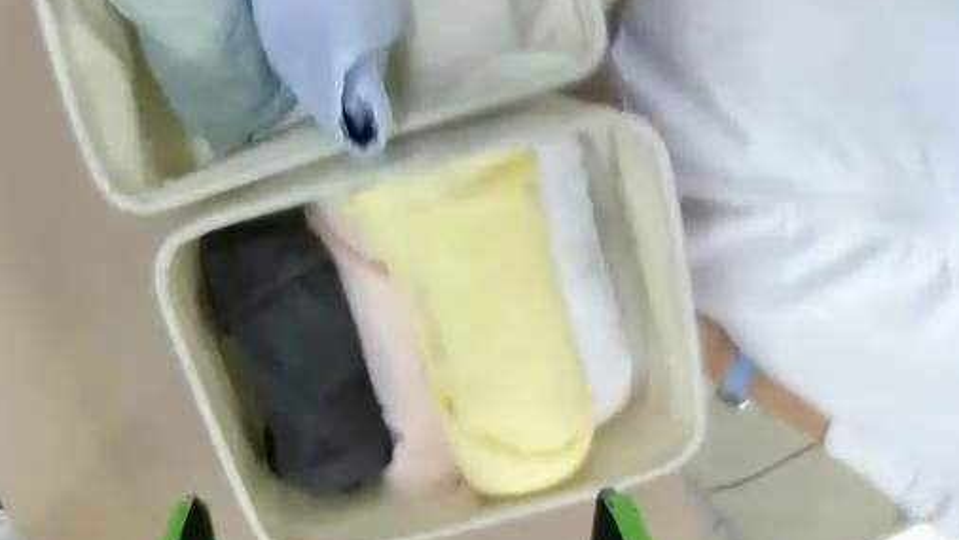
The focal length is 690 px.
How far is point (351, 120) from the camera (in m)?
0.320
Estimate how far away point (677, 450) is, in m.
0.393
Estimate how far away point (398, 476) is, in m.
0.453
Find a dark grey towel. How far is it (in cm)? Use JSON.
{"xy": [271, 285], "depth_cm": 39.7}
